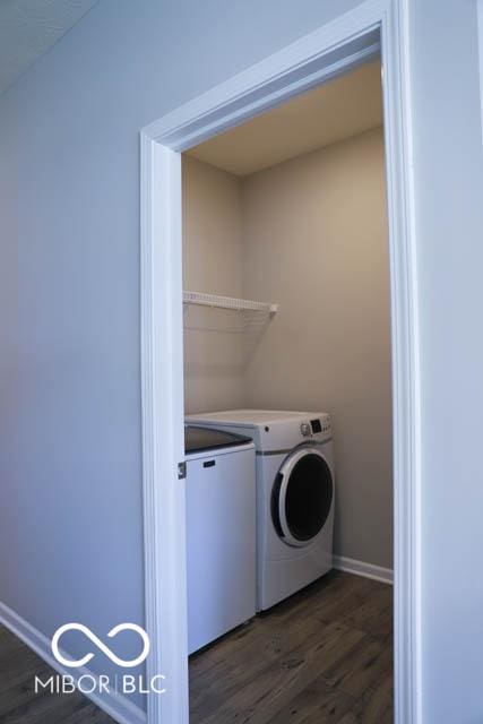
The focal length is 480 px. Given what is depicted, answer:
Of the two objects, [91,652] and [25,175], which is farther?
[25,175]

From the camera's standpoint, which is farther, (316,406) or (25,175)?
(316,406)

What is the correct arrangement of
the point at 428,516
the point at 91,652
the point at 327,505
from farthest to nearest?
1. the point at 327,505
2. the point at 91,652
3. the point at 428,516

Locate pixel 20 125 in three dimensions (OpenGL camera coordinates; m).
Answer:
(-1.01, 1.09, -2.18)

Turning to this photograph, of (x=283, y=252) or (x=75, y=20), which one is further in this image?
(x=283, y=252)

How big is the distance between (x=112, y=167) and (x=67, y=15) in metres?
0.66

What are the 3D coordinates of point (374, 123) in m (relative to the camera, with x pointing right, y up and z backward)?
(0.74, 1.31, -2.62)

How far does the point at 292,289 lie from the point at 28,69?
1791 mm

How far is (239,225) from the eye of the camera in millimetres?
3344

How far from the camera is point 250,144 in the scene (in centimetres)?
283

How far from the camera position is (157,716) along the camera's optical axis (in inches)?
57.9

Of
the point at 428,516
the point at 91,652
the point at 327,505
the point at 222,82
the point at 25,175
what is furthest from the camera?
the point at 327,505

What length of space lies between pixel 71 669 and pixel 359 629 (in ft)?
4.08

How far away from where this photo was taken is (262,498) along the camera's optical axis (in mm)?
2295

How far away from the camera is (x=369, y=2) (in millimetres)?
1026

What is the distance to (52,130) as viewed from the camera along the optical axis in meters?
1.99

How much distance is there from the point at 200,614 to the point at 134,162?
5.95 feet

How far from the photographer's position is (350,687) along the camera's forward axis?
179cm

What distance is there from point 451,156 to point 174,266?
89cm

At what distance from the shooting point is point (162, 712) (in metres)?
1.46

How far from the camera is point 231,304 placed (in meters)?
2.88

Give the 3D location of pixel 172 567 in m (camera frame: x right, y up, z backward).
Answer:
(-0.22, -0.65, -1.51)

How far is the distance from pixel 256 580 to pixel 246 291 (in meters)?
1.86
